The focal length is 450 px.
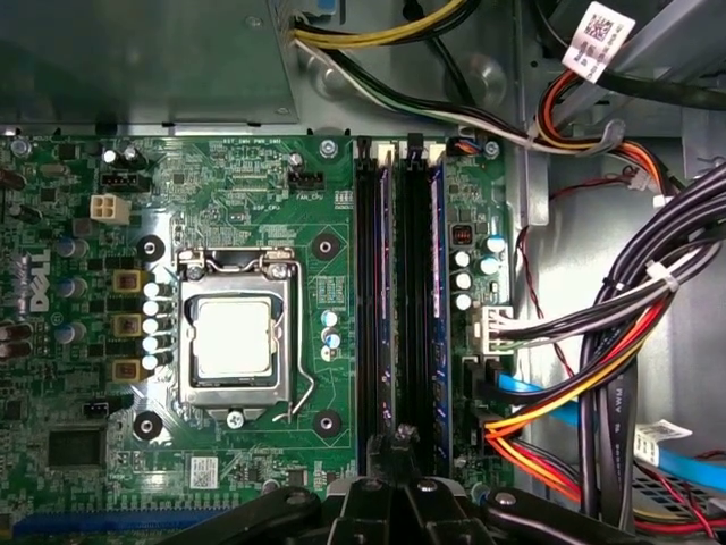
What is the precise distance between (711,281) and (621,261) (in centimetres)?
10.7

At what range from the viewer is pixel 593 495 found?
14.0cm

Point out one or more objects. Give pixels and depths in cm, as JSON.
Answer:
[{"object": "processor socket", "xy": [236, 334], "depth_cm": 18.7}, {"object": "green motherboard", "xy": [228, 193], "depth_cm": 19.6}, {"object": "similar stick", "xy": [437, 285], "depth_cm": 17.8}]

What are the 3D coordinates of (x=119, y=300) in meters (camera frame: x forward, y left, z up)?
(0.189, 0.102, -0.009)

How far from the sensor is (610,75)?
13.7cm

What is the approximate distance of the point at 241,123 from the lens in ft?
0.67

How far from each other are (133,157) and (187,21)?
7.2 cm

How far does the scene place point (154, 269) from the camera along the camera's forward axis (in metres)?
0.19

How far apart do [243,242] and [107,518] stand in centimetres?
12.6

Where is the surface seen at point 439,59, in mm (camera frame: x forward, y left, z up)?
(214, -37, 105)

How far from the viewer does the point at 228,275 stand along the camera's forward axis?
189 mm

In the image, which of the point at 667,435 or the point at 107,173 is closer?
the point at 667,435

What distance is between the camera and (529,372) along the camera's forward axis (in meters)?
0.20

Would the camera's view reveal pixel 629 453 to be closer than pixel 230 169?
Yes

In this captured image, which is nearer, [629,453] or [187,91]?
[629,453]

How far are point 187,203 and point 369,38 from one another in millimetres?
102

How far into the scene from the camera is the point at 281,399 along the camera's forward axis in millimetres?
187

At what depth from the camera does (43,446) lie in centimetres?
18.6
